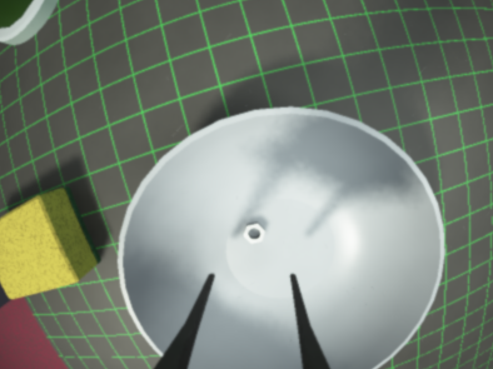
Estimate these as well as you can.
### Is the gripper to the left of the point at x=4, y=48 in the image? (yes/no)
no

### alignment move for the sponge at x=40, y=245? Measure in centimetres. A rough figure will do. Don't use digits.
left sixteen centimetres and up one centimetre

### fingertips to the nut at x=254, y=238 under 5 centimetres? (yes/no)
yes

### Tell me which way, left or right, the TCP should go for the bowl at x=314, y=228.
right

### Relative to the gripper, how far over to the left or right is the point at x=444, y=176? Measure in centimetres. A rough figure will do. Don't use digits.
right fifteen centimetres

### what depth is the sponge at x=40, y=245 at
Measure in centimetres. A rough figure will do. Don't use digits.
sixteen centimetres

